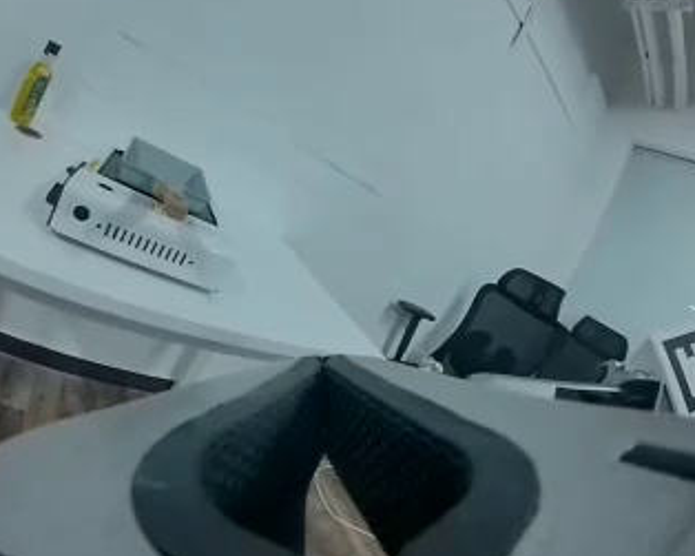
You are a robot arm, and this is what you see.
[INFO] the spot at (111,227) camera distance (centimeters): 39
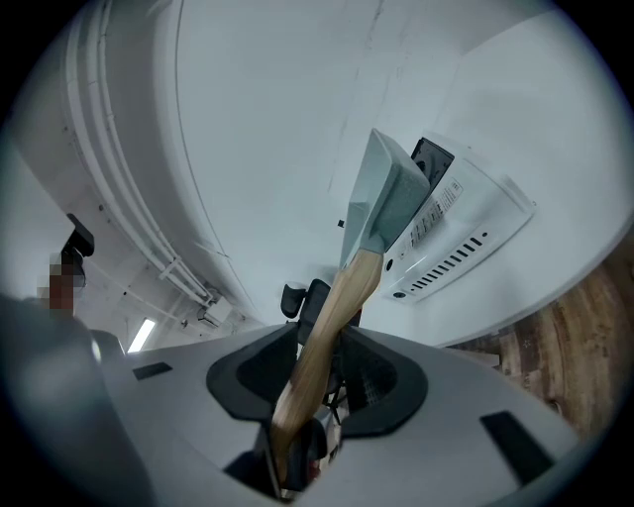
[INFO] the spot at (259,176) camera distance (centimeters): 75
